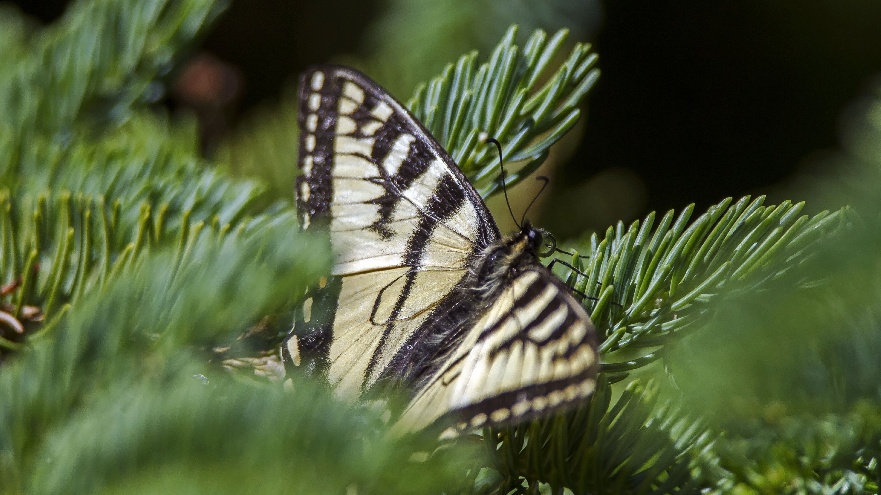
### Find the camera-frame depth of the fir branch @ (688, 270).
12 cm

